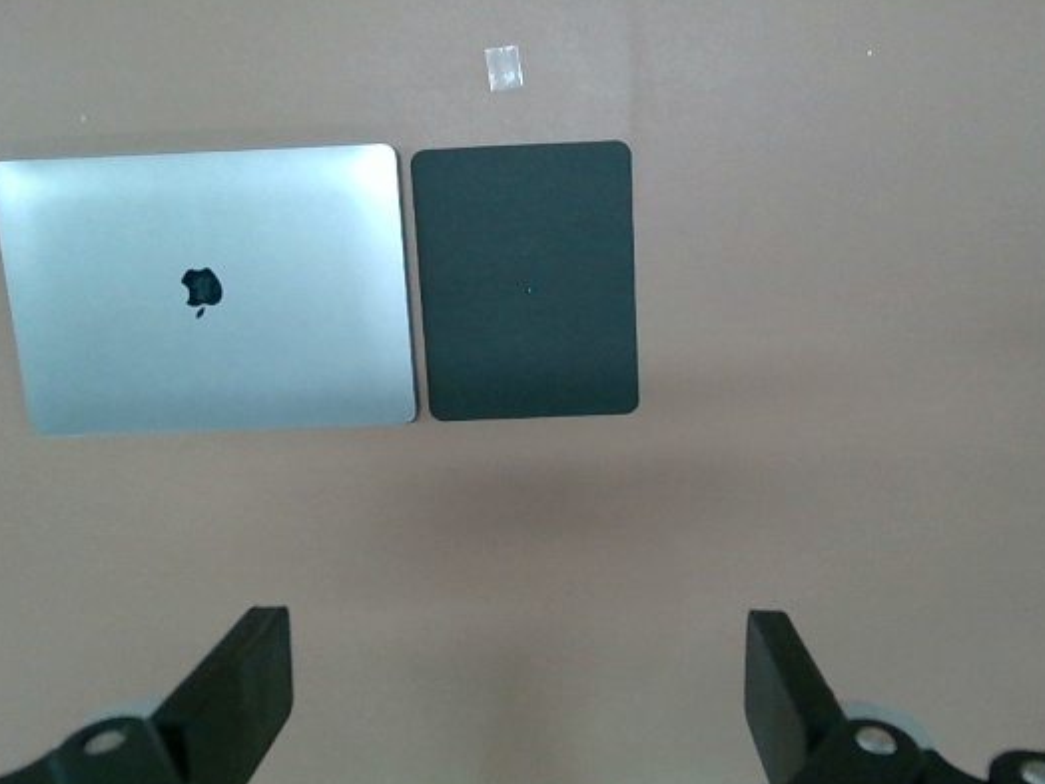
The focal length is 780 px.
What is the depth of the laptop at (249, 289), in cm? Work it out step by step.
Actual size ≈ 30.8 cm
Endpoints: (10, 300), (406, 283)
Apparent size = √((406 − 10)² + (300 − 283)²) = 396 px
Depth = focal length × actual size ÷ apparent size = 780 × 30.8 ÷ 396 = 60.7 cm
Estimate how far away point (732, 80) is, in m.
0.560
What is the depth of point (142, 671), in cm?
64.8
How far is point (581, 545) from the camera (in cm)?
62.5
